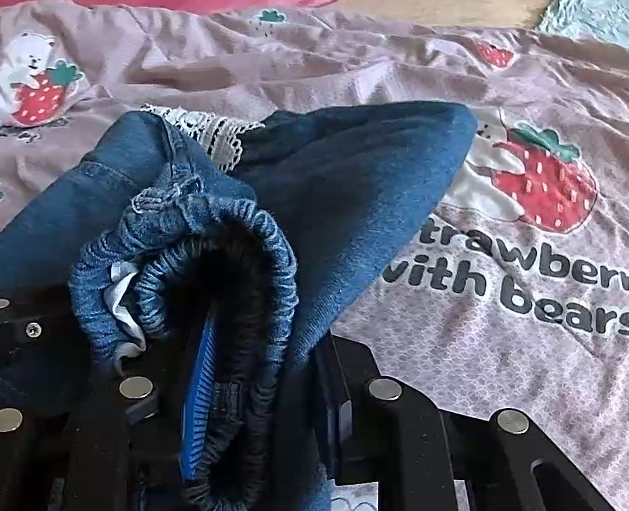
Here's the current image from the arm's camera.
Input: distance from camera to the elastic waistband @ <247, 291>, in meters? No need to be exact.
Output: 0.10 meters
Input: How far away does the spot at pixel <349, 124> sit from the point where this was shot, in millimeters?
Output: 154 millimeters
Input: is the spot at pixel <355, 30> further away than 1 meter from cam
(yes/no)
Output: no
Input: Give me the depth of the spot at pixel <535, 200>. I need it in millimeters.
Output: 250 millimeters
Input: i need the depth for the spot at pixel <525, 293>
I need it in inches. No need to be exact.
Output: 8 inches
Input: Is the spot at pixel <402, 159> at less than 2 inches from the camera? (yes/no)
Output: no
